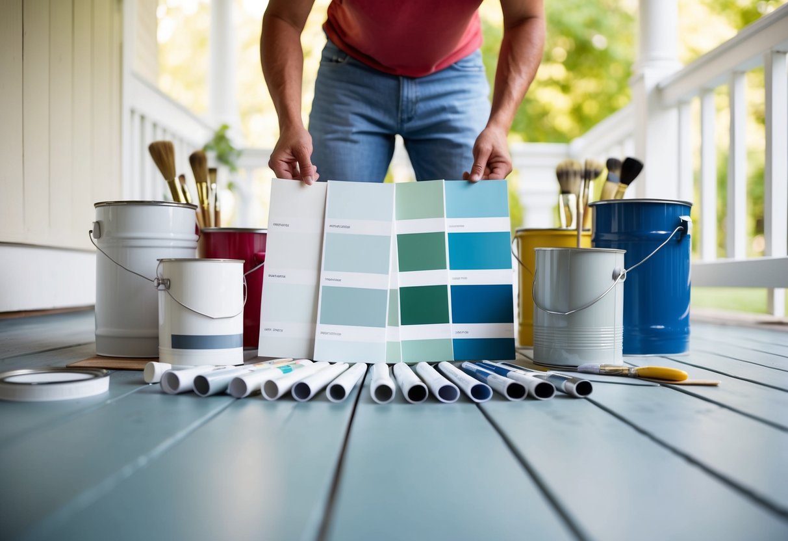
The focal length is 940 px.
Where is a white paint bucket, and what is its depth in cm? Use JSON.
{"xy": [139, 256], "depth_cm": 156.9}
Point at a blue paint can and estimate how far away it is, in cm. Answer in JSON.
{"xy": [650, 272], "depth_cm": 166.5}
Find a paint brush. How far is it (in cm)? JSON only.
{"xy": [636, 371], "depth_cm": 143.6}
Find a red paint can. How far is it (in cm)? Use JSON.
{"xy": [251, 257], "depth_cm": 171.7}
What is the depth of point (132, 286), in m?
1.570
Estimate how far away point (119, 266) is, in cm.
156.7
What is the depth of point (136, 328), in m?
1.575
